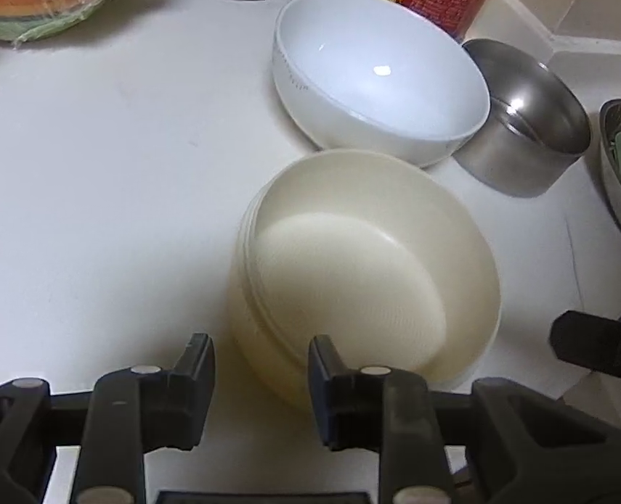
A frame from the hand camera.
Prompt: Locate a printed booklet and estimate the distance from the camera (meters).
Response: printed booklet not visible

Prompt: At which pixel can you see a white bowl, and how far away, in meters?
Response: (379, 86), 0.327m

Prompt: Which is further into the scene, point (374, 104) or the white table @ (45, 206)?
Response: point (374, 104)

